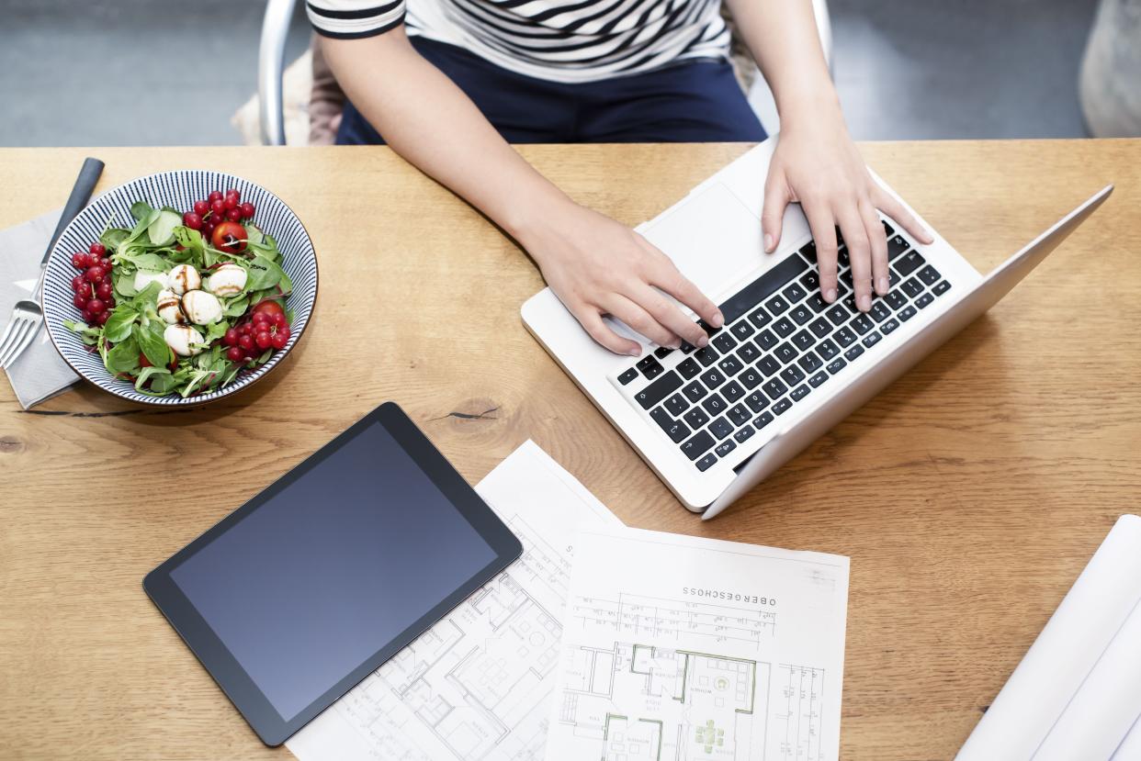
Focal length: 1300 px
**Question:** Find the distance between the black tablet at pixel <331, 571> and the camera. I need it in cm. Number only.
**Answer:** 100.9

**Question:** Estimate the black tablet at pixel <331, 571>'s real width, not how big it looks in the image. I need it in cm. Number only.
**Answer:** 16.0

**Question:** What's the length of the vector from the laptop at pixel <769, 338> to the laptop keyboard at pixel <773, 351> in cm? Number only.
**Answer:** 1.2

